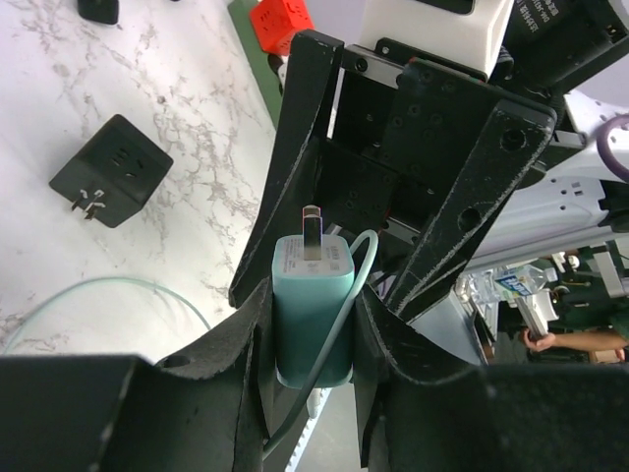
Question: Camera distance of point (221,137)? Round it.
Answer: 47 cm.

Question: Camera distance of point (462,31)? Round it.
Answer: 15 cm.

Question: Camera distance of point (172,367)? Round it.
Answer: 7 cm.

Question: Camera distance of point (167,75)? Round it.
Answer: 43 cm.

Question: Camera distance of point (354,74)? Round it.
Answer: 18 cm.

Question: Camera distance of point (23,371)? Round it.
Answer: 3 cm.

